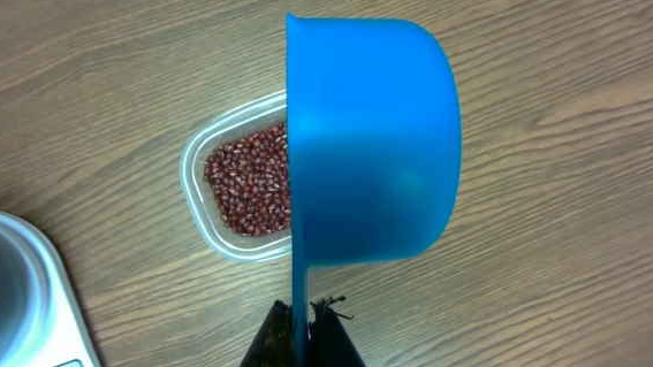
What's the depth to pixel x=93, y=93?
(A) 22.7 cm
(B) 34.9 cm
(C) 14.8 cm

(B)

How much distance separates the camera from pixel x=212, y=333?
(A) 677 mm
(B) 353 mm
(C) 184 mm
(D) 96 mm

(B)

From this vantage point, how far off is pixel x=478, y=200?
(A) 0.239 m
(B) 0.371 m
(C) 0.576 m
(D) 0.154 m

(B)

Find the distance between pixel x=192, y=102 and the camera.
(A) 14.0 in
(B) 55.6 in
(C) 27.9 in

(A)

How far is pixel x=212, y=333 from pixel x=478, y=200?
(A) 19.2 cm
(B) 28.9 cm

(B)

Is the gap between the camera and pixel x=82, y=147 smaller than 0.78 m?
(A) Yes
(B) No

(A)

